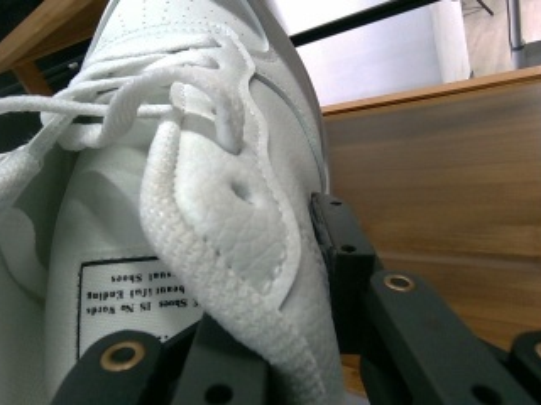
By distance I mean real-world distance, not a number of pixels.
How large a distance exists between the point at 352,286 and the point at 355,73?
6.073ft

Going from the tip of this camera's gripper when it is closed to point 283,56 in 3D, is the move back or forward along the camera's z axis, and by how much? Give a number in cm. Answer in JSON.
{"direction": "forward", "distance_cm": 3.8}

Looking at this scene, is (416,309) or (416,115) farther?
(416,115)

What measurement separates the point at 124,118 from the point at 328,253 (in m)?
0.06

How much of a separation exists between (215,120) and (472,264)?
0.15 metres

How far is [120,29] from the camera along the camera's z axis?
0.14 metres

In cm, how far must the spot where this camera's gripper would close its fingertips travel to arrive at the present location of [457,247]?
10.8

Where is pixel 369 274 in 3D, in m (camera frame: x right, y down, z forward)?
(0.021, 0.015, 0.078)

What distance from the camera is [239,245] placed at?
65mm

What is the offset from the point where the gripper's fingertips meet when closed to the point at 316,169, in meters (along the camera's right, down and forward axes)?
(0.010, -0.019, 0.029)

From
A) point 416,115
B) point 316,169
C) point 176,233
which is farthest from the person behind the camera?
point 416,115

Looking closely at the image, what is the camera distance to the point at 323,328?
2.62 inches

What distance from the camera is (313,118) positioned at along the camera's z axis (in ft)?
0.50

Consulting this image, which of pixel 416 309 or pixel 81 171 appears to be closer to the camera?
pixel 416 309

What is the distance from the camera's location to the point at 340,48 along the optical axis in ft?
5.61

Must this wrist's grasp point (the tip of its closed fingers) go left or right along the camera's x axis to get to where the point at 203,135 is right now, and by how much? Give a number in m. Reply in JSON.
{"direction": "left", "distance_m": 0.023}

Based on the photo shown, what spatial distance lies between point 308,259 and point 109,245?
0.170 ft

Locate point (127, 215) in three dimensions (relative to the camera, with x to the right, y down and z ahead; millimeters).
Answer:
(-36, 3, 93)

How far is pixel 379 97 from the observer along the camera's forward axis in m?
0.38

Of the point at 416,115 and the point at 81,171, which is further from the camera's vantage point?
the point at 416,115

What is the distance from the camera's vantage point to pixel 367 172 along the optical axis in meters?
0.28

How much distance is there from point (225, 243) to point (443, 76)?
6.014ft

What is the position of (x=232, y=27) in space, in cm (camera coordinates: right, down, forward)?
(-1.5, -6.7, 14.0)

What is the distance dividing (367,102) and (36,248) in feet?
1.16

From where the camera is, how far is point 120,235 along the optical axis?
9.2 centimetres

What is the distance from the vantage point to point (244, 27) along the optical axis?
14.7cm

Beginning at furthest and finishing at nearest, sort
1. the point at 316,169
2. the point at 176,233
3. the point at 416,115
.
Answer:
the point at 416,115
the point at 316,169
the point at 176,233
